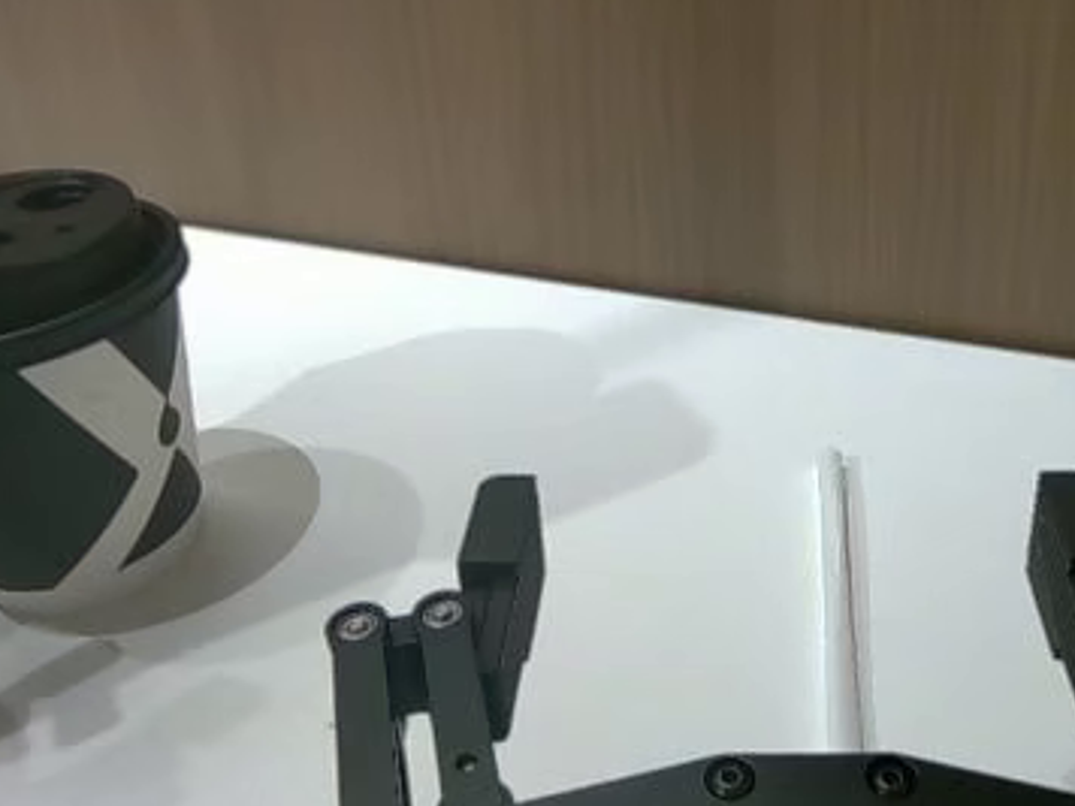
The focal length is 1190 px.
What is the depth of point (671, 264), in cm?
48.0
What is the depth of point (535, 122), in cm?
46.9
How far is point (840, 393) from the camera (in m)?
0.421
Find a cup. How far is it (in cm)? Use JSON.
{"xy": [25, 381], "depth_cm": 28.5}
